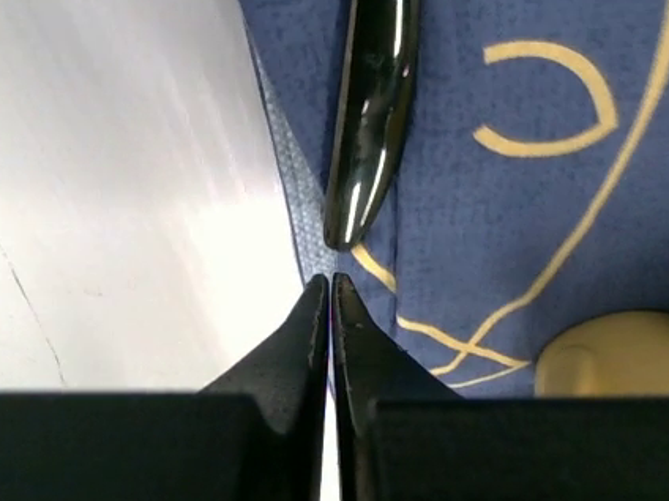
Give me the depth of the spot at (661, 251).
17.9 centimetres from the camera.

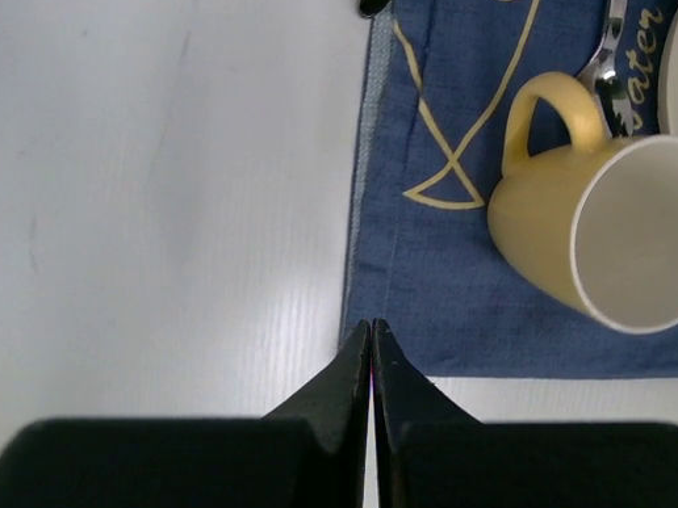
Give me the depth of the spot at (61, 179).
25.9 centimetres from the camera.

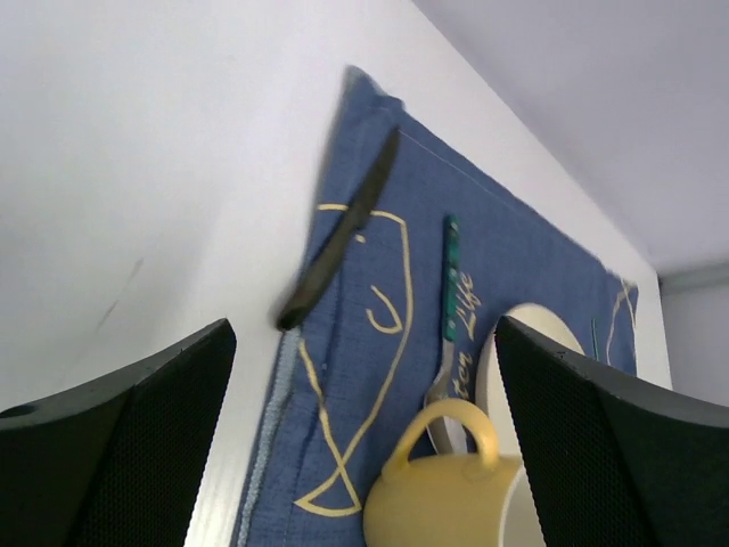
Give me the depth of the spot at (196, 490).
11.6 centimetres from the camera.

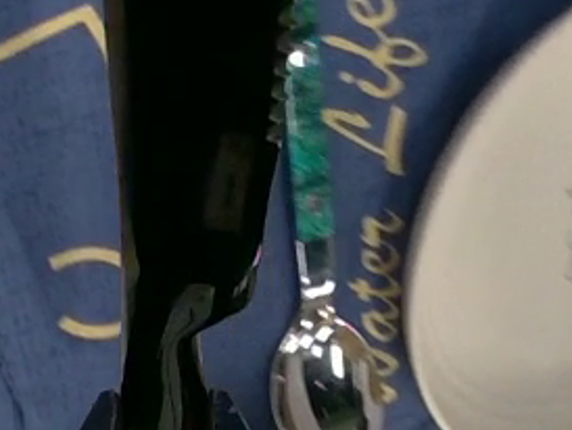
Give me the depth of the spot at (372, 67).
26.0 centimetres from the camera.

